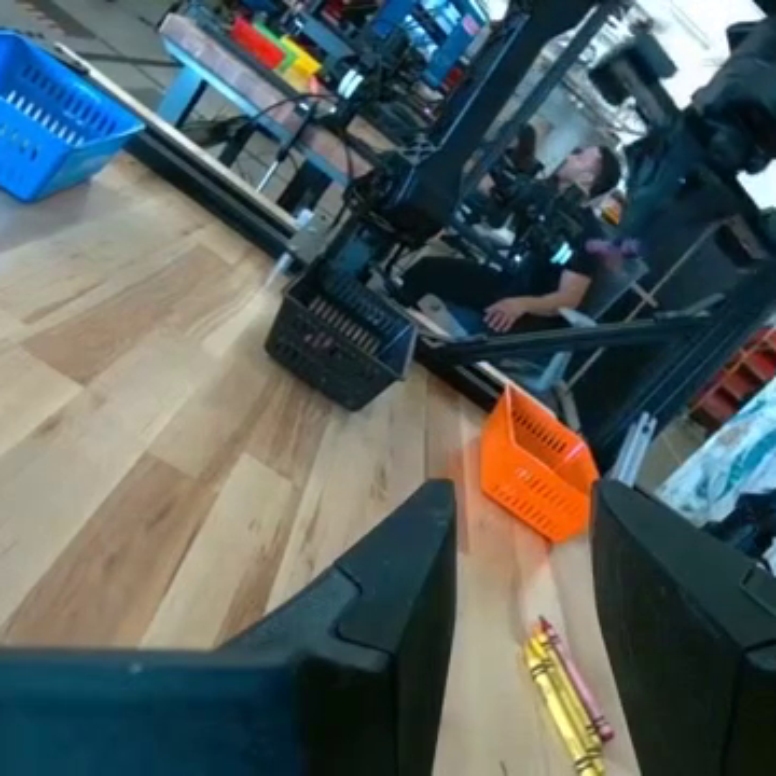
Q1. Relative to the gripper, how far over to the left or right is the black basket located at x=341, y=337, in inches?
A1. It's 4.2 in left.

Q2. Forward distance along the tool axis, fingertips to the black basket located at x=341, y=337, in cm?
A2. The black basket located at x=341, y=337: 41.2 cm.

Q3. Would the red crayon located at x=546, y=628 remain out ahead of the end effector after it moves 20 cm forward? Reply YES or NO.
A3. YES

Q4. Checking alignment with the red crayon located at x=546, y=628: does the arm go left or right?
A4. right

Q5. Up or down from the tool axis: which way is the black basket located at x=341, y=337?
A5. It's down.

